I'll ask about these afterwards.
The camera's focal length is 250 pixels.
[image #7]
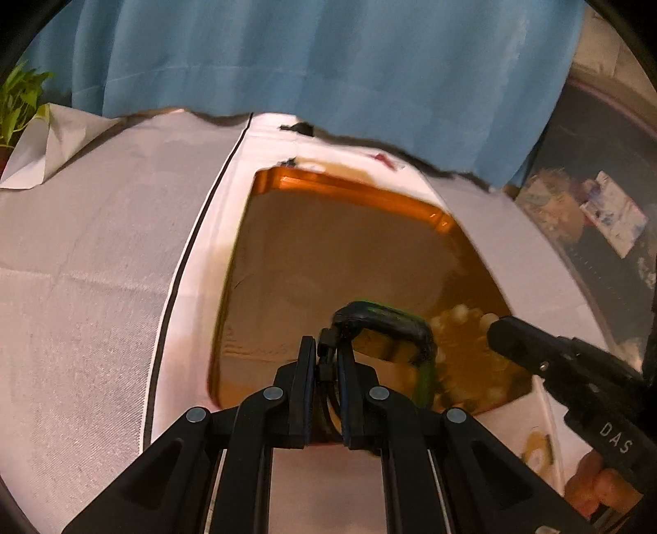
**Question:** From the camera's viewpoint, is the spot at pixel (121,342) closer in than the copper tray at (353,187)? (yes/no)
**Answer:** Yes

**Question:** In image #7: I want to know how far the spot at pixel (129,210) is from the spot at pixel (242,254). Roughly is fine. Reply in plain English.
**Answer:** That's roughly 5 inches.

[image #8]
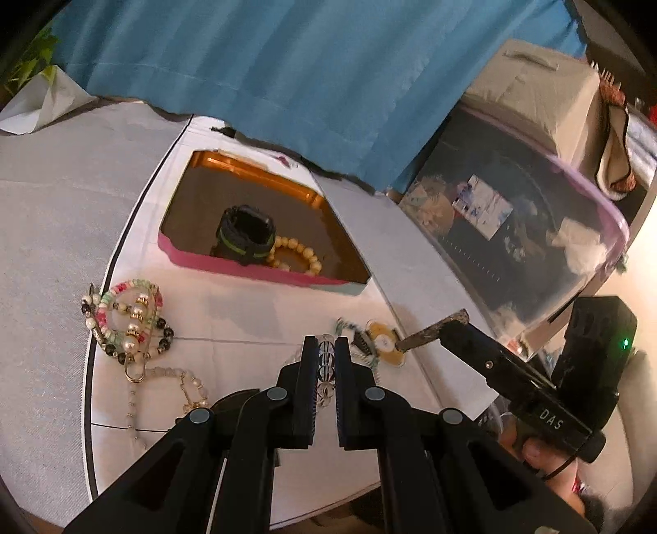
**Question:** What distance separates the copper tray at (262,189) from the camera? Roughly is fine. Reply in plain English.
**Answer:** Approximately 15 inches.

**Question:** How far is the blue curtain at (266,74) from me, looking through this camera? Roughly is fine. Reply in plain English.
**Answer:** Maybe 16 inches.

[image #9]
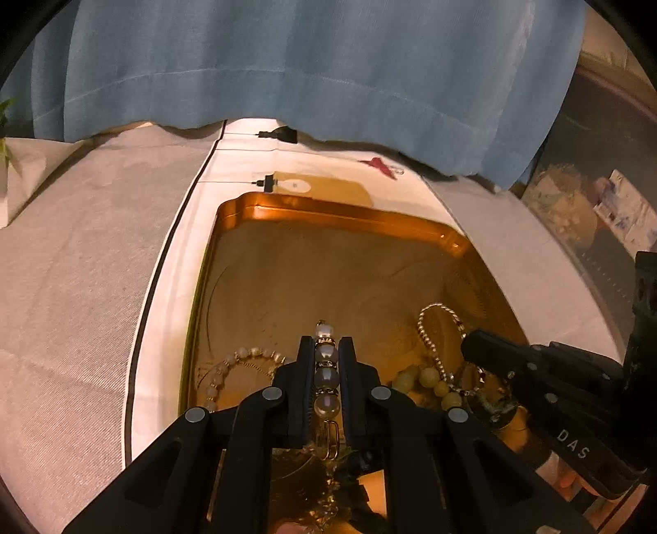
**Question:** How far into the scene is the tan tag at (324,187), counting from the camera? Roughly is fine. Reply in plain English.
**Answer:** It's about 11 inches away.

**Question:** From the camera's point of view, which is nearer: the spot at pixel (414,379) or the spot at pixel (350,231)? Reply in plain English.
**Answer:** Should be the spot at pixel (414,379).

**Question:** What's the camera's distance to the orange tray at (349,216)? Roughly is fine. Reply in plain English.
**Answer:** Looks like 9 inches.

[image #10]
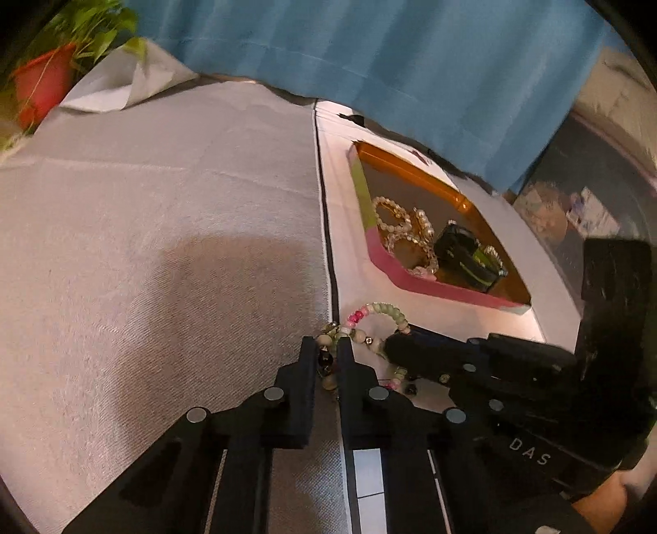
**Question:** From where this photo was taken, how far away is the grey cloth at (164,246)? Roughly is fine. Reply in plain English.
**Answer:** 5 inches, roughly.

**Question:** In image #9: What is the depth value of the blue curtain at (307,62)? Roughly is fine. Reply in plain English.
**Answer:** It's about 10 inches away.

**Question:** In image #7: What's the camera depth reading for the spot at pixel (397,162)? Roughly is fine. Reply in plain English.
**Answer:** About 17 inches from the camera.

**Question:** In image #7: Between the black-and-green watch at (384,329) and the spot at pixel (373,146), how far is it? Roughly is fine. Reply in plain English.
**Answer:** Close to 18 inches.

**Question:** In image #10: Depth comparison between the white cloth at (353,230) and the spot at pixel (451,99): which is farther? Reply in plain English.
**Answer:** That's the spot at pixel (451,99).

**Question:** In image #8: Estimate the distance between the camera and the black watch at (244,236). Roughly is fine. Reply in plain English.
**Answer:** About 8 inches.

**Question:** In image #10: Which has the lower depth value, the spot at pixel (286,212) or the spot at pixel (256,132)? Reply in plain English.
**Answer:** Should be the spot at pixel (286,212).

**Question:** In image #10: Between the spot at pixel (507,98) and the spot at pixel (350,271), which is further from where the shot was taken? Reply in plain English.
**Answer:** The spot at pixel (507,98) is deeper.

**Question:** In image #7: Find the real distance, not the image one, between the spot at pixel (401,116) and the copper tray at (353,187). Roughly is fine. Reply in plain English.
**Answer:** roughly 8 inches

